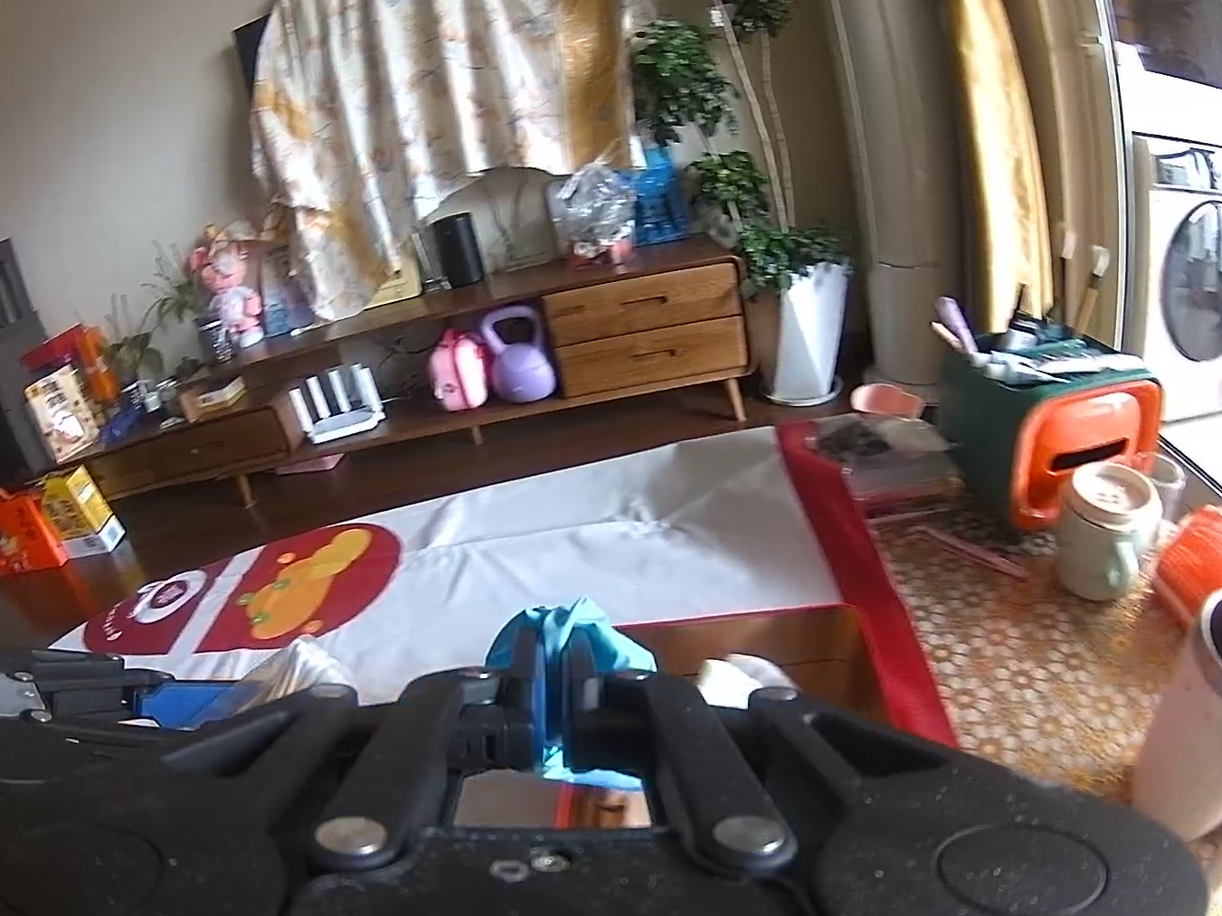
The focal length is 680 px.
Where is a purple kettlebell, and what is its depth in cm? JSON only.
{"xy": [524, 375], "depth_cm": 174.8}
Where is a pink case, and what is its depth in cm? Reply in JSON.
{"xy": [459, 359], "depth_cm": 175.7}
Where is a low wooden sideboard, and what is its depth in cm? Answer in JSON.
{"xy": [649, 323], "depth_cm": 166.0}
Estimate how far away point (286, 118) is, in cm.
158.9
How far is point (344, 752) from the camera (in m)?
0.084
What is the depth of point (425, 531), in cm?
70.6
